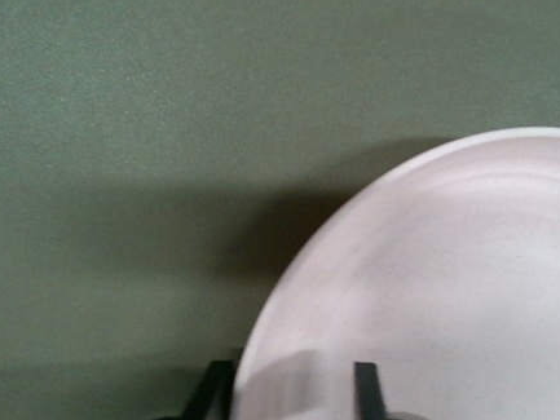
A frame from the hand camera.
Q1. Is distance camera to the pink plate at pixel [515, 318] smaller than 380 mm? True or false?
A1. true

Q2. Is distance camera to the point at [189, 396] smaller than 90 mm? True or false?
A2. false

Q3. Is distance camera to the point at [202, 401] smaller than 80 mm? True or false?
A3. false

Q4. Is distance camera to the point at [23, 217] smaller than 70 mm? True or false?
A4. false

